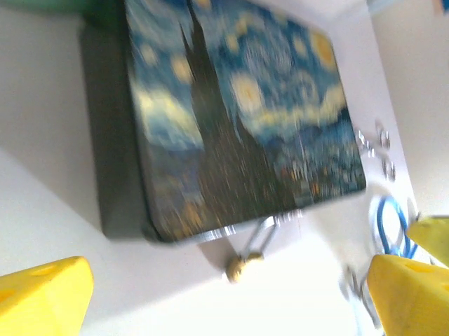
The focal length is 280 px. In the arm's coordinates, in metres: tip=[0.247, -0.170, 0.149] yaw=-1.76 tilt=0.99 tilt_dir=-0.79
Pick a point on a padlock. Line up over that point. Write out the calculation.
Padlock: pixel (242, 265)
Spot straight below the gripper: (104, 263)
Gap right in the picture ≈ 0.111 m
Gap up in the picture ≈ -0.003 m
Picture right, in the arm's axes = (cos(yaw), sin(yaw)) = (cos(-1.76), sin(-1.76)) = (-0.188, -0.982)
Picture up, in the arm's axes = (-sin(yaw), cos(yaw)) = (0.982, -0.188)
Move = gap right · picture right + gap up · picture up = 0.111 · (-0.188, -0.982) + (-0.003) · (0.982, -0.188) = (-0.024, -0.108) m
Target = tip + move = (0.247, -0.170) + (-0.024, -0.108) = (0.223, -0.278) m
Distance to move = √((-0.024)² + (-0.108)²) = 0.111 m
Lined up before the move (within 0.02 m)? 0.111 ≥ 0.02, so no
